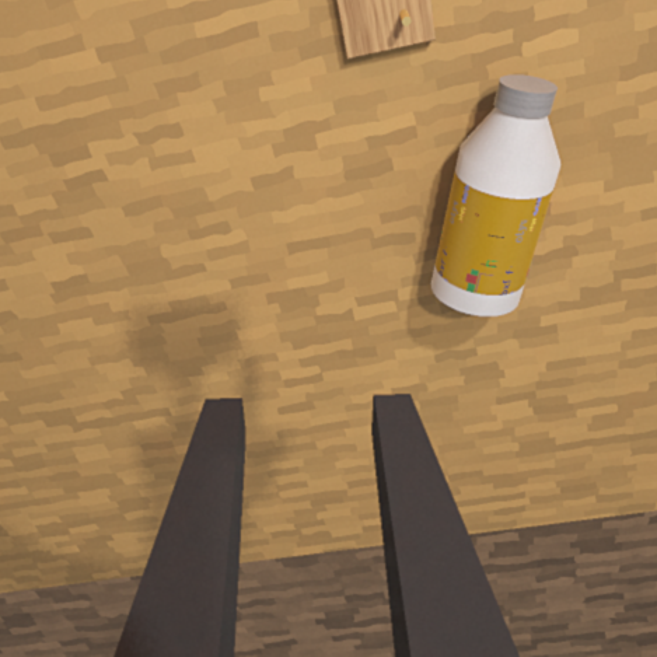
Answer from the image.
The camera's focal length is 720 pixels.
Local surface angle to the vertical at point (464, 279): 57°
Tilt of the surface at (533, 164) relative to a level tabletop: 33°
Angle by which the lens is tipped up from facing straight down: 36°
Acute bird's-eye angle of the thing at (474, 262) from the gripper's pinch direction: 84°
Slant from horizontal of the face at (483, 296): 5°
